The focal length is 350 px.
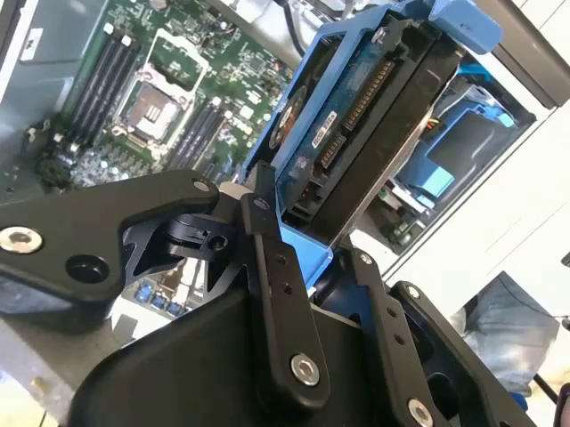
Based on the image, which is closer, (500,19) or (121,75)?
(500,19)

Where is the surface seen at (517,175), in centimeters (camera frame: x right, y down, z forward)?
(36.5, -5.7, 54.7)

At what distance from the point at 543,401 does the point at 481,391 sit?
133.5cm

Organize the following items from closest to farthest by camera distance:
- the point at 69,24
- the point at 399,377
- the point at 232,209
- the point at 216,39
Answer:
1. the point at 399,377
2. the point at 232,209
3. the point at 69,24
4. the point at 216,39

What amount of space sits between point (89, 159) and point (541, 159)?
2.166ft

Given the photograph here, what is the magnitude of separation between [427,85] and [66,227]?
4.45 inches

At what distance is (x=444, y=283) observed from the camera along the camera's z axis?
0.634 meters

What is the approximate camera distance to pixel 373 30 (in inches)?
5.31

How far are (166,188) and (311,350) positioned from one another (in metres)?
0.059

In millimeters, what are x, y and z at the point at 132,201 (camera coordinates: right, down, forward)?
(-38, -3, 89)

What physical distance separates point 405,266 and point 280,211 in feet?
0.965

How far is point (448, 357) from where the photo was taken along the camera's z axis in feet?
0.317

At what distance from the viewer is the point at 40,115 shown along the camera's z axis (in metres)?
0.405

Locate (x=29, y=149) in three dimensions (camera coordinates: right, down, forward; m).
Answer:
(-0.307, -0.076, 0.422)

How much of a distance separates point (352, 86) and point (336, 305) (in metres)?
0.079

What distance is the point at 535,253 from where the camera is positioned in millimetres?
760

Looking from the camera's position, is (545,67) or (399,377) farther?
(545,67)

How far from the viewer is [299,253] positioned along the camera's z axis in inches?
5.06

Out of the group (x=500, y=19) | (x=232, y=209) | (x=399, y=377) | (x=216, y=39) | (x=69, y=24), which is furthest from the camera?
(x=216, y=39)

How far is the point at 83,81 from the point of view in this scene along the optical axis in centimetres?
42.8

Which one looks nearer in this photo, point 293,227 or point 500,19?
point 293,227

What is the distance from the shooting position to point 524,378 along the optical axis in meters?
1.018

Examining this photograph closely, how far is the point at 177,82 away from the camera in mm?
433
